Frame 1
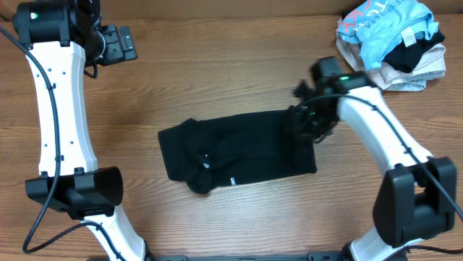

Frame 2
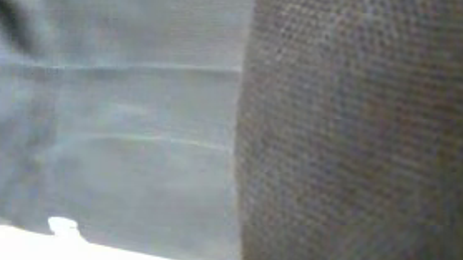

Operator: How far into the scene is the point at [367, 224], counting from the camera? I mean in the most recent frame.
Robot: 69 millimetres
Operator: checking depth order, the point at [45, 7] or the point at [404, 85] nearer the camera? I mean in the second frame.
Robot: the point at [404, 85]
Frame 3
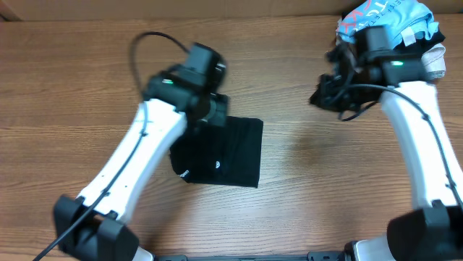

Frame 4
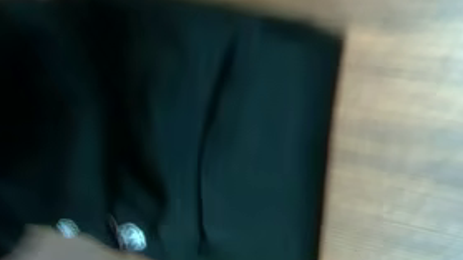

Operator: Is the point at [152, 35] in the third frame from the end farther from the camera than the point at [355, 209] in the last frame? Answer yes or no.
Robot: no
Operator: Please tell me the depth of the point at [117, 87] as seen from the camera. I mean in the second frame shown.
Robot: 218 millimetres
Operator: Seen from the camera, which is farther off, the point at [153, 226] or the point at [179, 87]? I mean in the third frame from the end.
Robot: the point at [153, 226]
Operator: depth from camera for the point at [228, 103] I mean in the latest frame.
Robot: 360 millimetres
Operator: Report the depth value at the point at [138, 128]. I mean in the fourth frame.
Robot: 409 millimetres
